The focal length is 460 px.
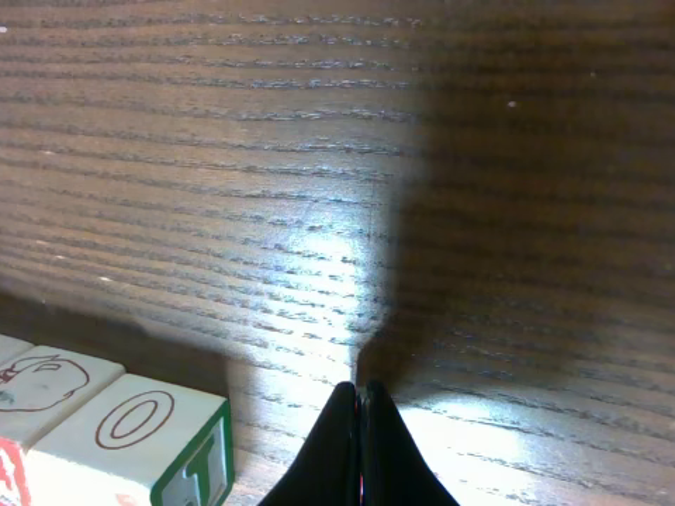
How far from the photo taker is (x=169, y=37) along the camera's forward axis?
0.088 meters

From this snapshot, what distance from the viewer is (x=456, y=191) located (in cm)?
8.1

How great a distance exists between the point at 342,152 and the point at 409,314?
0.113 feet

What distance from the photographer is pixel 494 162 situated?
0.253 feet

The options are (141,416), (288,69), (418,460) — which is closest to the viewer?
(418,460)

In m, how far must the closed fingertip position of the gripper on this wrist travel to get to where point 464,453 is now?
0.027

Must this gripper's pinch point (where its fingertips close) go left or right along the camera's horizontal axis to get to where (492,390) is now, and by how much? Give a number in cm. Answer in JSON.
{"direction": "right", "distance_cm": 2.9}

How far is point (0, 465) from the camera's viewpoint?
0.100 m

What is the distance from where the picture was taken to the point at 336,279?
0.094m

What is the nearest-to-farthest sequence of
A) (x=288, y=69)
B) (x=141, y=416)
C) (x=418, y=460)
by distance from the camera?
(x=418, y=460) < (x=288, y=69) < (x=141, y=416)

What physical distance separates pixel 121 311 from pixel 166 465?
0.041 m

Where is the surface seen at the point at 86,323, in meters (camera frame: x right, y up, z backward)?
(-0.065, -0.018, -0.120)

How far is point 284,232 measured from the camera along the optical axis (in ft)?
0.307

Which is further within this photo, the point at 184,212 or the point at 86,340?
the point at 86,340

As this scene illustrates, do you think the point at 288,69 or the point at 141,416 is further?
the point at 141,416

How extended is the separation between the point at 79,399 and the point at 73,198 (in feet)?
0.156

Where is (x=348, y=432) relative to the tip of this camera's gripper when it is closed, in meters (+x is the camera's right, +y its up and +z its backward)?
(-0.001, 0.006, 0.023)

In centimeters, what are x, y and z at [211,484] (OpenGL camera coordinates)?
(-3.0, -5.5, -11.0)

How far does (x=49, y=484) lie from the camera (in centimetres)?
9.6

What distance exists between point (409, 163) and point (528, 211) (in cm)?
2.2

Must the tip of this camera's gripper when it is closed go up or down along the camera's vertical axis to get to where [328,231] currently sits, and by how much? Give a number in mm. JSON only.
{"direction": "up", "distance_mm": 39}

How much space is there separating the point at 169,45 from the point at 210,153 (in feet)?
0.071

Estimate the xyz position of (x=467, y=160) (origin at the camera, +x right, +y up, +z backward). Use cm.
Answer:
(2.3, 1.6, -7.9)

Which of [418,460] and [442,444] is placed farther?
[442,444]

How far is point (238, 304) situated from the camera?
0.103 meters

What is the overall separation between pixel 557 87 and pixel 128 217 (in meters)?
0.091

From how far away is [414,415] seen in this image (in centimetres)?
9.8
